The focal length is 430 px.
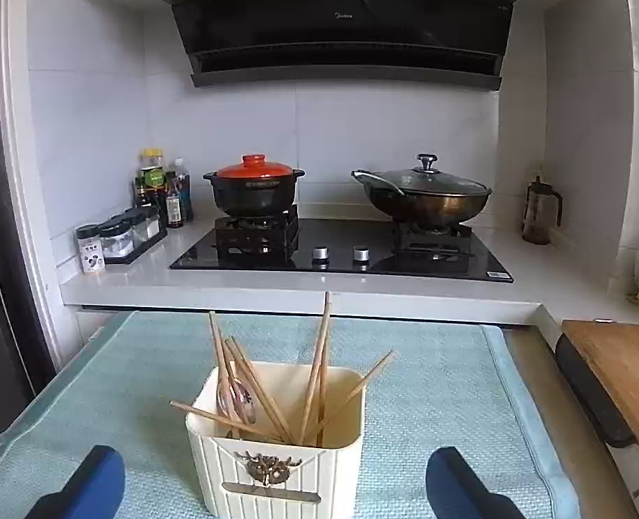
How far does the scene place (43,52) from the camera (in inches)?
28.91

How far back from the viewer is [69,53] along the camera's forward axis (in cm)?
83.4

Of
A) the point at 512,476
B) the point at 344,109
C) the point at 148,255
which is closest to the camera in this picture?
the point at 512,476

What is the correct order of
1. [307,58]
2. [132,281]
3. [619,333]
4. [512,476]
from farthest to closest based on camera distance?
[307,58] > [132,281] > [619,333] > [512,476]

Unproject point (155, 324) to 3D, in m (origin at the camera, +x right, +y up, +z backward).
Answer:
(-0.327, -0.124, -0.800)

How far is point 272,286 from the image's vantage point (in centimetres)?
82.9

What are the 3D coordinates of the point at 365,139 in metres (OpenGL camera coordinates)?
(0.146, 0.373, -1.282)

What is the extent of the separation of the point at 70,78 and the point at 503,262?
1.149 m

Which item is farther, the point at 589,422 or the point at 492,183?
the point at 492,183

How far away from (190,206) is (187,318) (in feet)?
2.053

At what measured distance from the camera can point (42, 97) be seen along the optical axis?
76.1cm

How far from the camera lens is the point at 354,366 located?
673mm

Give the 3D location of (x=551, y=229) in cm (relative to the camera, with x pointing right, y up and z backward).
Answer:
(69.7, 11.4, -115.2)

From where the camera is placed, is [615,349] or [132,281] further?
[132,281]

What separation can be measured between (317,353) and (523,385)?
15.42 inches

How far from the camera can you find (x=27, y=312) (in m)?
0.815

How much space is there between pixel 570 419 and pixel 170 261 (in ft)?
2.933

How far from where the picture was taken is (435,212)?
938 mm

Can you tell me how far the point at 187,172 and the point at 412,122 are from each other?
28.74 inches

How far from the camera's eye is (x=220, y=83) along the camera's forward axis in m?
1.187

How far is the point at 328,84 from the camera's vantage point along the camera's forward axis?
4.056 feet

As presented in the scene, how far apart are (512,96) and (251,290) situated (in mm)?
1013

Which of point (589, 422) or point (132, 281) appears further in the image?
point (132, 281)
